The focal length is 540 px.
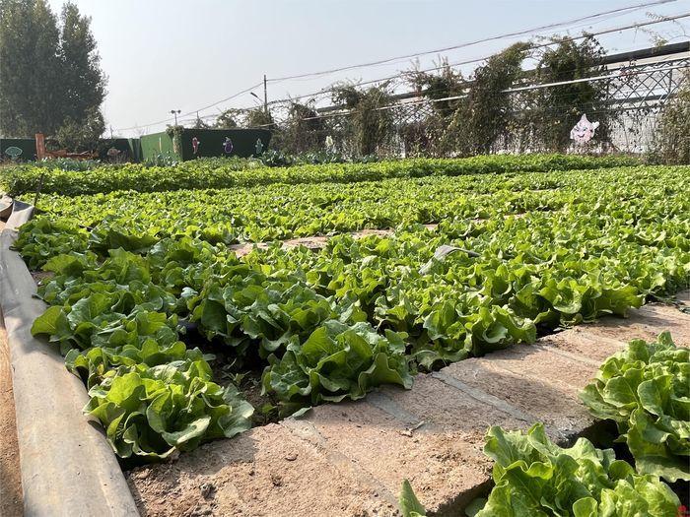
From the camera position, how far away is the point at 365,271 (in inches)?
127

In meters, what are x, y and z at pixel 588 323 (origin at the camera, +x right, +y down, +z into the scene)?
(1.27, 0.34, 2.79)

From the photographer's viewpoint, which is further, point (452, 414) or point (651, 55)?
point (651, 55)

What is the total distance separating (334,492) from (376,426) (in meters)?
0.38

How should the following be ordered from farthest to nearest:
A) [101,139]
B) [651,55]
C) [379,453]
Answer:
[101,139] > [651,55] > [379,453]

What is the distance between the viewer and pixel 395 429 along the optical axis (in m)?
1.76

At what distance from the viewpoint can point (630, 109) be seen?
17781 mm

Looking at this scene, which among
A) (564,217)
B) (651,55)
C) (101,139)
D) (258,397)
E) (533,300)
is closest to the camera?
(258,397)

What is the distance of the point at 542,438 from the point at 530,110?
21055 mm

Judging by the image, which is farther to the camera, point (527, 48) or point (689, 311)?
point (527, 48)

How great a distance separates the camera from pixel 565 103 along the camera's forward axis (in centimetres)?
1948

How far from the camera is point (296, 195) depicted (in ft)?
29.9

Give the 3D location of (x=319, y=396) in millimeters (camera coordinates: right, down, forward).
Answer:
(-93, 510, 1976)

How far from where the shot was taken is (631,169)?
12.6m

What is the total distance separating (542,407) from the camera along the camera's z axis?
1.89 m

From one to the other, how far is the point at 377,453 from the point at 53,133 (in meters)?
47.5

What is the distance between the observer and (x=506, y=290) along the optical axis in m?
2.95

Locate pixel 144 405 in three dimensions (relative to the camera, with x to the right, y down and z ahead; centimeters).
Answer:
(-66, 48, 175)

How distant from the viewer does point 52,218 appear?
639 centimetres

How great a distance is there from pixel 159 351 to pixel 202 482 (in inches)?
29.2

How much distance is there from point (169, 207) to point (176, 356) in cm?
594

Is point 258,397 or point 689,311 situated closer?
point 258,397

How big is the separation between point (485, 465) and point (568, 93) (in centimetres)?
2053
